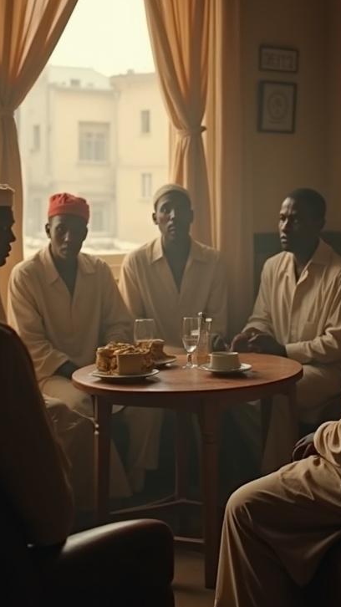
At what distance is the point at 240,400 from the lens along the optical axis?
11.2 ft

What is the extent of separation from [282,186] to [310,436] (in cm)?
277

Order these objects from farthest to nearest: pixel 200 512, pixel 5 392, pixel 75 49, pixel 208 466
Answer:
pixel 75 49
pixel 200 512
pixel 208 466
pixel 5 392

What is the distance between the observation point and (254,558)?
255 centimetres

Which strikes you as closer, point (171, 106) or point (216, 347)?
point (216, 347)

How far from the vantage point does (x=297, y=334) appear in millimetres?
4495

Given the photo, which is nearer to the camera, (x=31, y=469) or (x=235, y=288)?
(x=31, y=469)

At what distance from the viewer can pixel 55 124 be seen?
511 centimetres

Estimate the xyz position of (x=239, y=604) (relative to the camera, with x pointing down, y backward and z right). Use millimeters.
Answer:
(806, -2550, 185)

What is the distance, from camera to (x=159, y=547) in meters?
2.16

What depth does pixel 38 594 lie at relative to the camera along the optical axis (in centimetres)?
186

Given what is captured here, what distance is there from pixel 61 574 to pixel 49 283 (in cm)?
250

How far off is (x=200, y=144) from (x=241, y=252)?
64 centimetres

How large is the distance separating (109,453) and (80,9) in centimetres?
264

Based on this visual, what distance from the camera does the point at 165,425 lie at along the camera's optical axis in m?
4.58

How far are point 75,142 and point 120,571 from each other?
11.4ft

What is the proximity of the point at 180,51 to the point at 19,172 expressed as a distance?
3.86 feet

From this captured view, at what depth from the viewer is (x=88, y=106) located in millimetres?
5210

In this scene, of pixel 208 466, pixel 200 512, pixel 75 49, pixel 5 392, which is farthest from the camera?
pixel 75 49

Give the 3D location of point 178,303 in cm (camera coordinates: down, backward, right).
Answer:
(0, -468, 4)

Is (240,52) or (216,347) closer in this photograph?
(216,347)

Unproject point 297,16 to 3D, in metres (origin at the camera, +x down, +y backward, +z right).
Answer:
(-1.69, -5.38, 0.75)

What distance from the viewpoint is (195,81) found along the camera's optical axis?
195 inches
